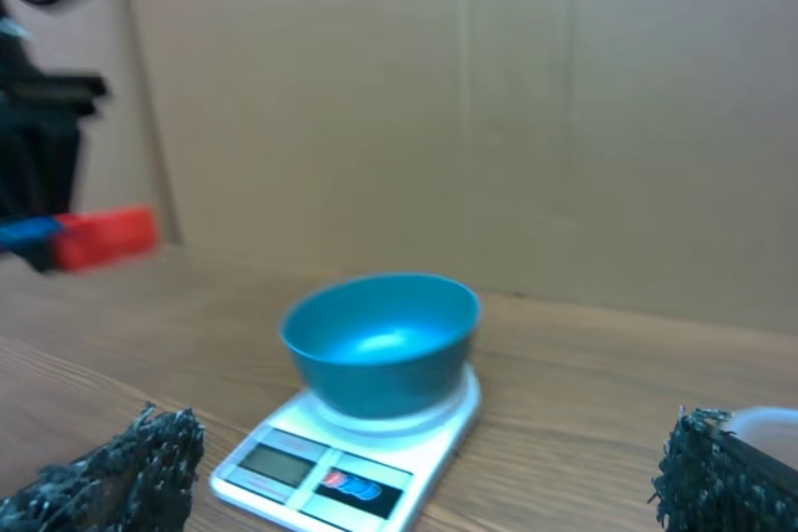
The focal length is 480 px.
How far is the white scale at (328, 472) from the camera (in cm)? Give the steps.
True size ~ 18.7 cm
Edges: (210, 482), (458, 444)
Size in the image = sqrt((458 - 210)**2 + (482 - 444)**2) = 251 px
Distance = focal length * true size / size in the image = 480 * 18.7 / 251 = 35.8 cm
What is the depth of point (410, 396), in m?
0.357
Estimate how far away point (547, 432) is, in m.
0.405
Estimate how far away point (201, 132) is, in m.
0.879
